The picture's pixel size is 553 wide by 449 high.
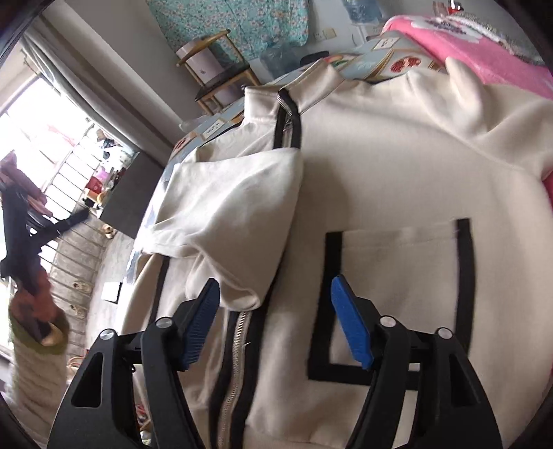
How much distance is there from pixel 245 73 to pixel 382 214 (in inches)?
49.96

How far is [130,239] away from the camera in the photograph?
1537 millimetres

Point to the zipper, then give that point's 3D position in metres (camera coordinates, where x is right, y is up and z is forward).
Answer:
(238,332), at (-0.030, -0.088, 0.163)

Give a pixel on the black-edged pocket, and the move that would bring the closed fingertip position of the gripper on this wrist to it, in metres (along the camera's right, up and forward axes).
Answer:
[397,287], offset (0.088, -0.006, 0.001)

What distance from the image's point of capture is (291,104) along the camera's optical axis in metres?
0.293

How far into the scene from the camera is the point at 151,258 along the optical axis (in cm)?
27.4

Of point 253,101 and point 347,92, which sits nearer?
point 347,92

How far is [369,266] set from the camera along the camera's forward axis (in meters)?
0.149

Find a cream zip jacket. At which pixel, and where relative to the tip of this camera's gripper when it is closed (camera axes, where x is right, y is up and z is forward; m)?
(397, 166), offset (0.113, 0.094, 0.037)

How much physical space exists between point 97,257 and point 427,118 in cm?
277.0

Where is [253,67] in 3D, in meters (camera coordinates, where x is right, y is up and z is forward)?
(-0.171, 1.361, 1.420)

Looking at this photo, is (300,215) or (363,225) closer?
(363,225)

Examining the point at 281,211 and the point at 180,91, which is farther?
the point at 180,91

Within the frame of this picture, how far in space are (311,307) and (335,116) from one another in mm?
235

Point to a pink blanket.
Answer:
(484, 52)

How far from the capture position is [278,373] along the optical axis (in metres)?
0.134

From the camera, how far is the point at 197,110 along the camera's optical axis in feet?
4.958

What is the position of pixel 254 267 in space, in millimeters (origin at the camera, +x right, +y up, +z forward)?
(-16, -31, 168)

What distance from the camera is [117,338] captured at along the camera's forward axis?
0.198 ft

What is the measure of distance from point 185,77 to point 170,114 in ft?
1.329

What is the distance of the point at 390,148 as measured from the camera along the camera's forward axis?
0.578ft
